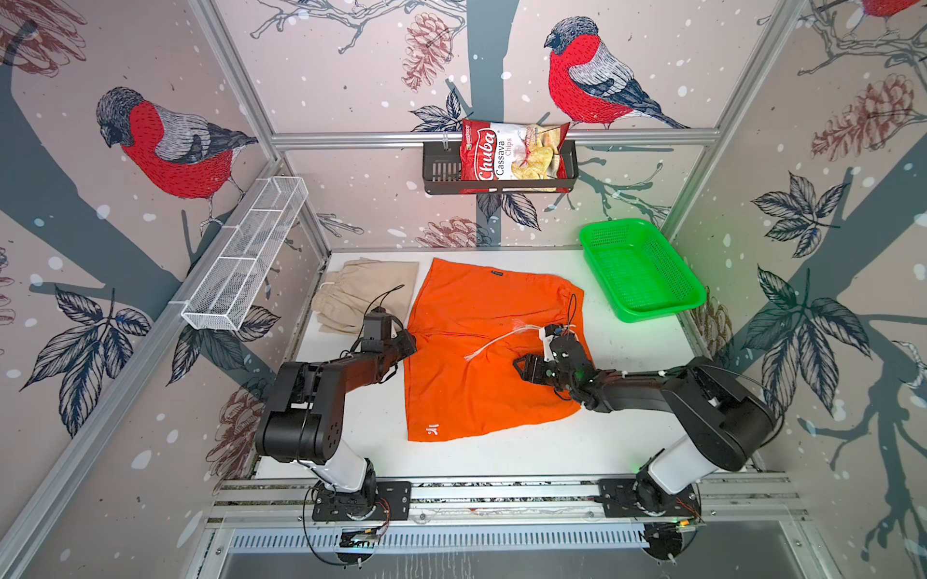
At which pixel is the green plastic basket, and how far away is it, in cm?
(626, 259), 120.1 cm
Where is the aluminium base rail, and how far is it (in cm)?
(542, 512), 73.3 cm
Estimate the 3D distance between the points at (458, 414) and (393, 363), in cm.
20.7
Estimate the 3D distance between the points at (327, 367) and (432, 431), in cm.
41.7
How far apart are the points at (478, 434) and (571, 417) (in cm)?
23.3
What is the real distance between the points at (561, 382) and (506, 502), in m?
0.284
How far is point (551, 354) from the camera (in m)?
0.753
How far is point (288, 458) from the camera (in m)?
0.459
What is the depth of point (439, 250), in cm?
126.0
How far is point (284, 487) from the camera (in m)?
0.781
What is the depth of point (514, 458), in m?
0.812
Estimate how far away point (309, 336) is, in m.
1.023
